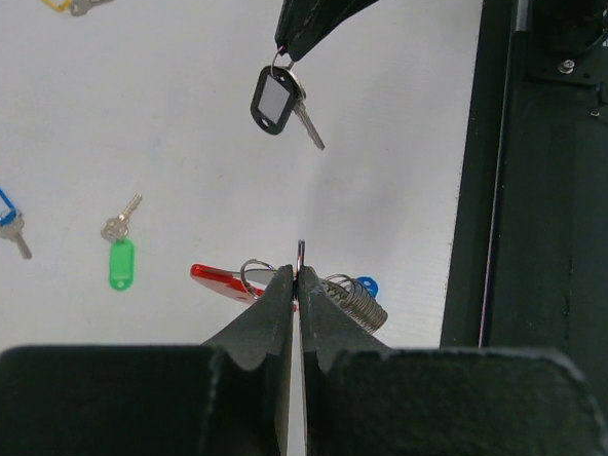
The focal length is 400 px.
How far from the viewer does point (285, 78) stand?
184 millimetres

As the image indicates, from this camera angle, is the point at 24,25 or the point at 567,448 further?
the point at 24,25

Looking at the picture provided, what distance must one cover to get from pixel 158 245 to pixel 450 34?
371mm

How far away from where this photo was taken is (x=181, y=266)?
367mm

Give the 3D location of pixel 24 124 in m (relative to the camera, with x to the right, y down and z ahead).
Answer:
(-0.300, -0.111, 0.424)

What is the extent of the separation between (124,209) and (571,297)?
16.09 inches

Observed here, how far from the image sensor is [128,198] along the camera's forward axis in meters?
0.391

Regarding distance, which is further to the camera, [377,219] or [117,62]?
[117,62]

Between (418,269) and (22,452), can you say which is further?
(418,269)

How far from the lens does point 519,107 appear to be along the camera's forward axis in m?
0.396

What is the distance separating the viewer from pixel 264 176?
39.0 cm

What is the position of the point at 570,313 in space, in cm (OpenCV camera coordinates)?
(22.1, 7.1, 33.2)

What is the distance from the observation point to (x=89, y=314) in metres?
0.358

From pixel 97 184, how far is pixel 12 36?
0.232 metres

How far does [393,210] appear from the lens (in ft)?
1.223

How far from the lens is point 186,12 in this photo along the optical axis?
18.04 inches

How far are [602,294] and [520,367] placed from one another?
1.260ft
